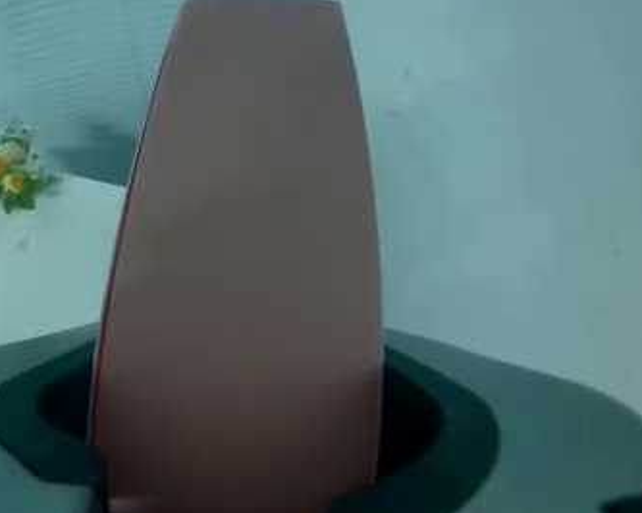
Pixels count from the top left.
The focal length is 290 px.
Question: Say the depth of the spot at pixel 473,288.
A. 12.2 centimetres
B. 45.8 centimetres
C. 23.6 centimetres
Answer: B

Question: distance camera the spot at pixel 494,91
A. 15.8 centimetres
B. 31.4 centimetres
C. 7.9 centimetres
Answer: B

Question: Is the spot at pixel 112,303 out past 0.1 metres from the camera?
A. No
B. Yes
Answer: A

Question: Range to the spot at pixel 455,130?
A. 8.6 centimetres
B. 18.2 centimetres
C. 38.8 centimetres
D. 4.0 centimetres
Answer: C

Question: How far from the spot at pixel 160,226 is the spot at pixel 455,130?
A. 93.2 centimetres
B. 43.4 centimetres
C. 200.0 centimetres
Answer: B

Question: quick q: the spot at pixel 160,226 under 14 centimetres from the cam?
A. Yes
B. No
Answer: A

